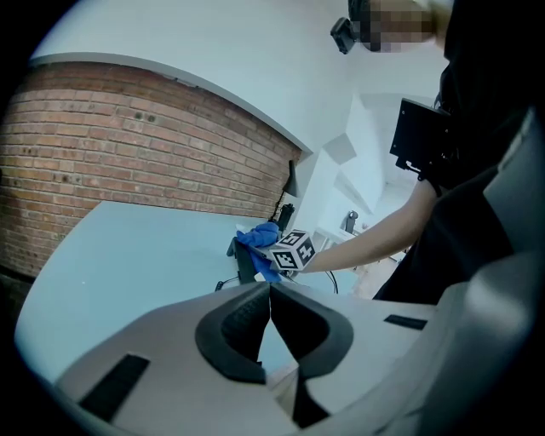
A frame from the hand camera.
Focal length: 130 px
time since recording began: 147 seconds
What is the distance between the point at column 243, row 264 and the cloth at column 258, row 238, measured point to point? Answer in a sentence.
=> A string stretched from the point at column 243, row 264 to the cloth at column 258, row 238 would measure 9.3 cm.
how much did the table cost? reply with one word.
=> unknown
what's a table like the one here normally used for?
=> it's used for putting things on while you work or eat.
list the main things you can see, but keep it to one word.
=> person, table, cloth, wall, gripper, cube
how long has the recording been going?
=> 147 seconds
